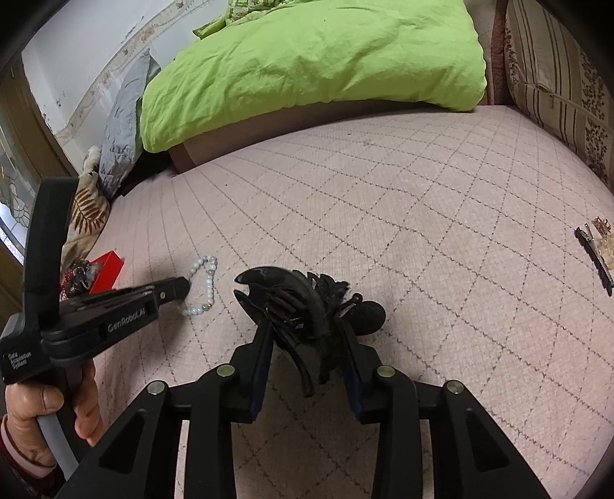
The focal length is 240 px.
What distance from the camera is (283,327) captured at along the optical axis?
0.105 m

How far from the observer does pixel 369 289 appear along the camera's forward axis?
0.142 metres

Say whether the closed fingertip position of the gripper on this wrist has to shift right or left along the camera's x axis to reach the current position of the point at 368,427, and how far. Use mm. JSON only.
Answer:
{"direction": "right", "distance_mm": 30}

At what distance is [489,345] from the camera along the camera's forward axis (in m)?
0.091

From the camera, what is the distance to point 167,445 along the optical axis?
0.044m

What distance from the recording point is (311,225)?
200mm

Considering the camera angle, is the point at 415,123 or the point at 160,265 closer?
the point at 160,265

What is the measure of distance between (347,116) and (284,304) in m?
0.404

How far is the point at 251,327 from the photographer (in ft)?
0.505

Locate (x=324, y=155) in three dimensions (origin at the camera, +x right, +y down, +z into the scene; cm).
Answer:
(2.7, -13.9, 27.5)

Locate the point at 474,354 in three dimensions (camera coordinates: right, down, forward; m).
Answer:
(0.089, 0.046, 0.092)

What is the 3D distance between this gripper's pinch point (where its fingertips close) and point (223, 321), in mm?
71

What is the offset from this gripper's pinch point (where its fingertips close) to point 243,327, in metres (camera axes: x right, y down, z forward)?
(-0.042, 0.007, 0.026)

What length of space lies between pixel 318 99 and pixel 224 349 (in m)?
0.384

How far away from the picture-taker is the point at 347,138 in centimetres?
29.3

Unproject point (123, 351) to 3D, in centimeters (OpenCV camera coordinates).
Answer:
(-18.4, 8.8, 17.8)

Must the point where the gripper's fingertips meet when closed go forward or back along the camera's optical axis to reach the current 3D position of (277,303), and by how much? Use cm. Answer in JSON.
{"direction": "back", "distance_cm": 2.0}

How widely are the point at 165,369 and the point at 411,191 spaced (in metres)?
0.252

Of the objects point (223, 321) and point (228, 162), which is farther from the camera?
point (228, 162)

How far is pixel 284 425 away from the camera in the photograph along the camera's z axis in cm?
10.4

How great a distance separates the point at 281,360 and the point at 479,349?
0.369 feet

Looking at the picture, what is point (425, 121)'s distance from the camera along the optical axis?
270 mm

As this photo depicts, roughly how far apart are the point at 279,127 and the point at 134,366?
1.496ft

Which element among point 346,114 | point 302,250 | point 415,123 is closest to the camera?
point 302,250

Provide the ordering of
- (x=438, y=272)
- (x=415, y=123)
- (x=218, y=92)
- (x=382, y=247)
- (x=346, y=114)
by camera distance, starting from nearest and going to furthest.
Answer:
(x=438, y=272) → (x=382, y=247) → (x=415, y=123) → (x=218, y=92) → (x=346, y=114)

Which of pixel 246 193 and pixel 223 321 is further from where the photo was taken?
pixel 246 193

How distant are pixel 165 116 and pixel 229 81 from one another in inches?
6.55
